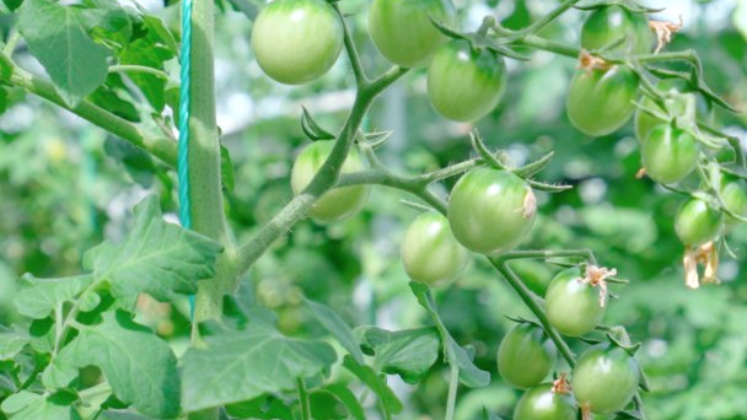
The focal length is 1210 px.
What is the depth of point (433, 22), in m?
0.32
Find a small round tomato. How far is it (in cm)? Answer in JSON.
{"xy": [297, 38], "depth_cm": 34.4}
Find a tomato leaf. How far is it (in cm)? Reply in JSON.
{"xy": [247, 361], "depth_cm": 29.8}
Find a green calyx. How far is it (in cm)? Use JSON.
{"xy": [479, 38], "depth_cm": 33.1}
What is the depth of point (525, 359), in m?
0.40
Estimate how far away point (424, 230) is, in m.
0.40
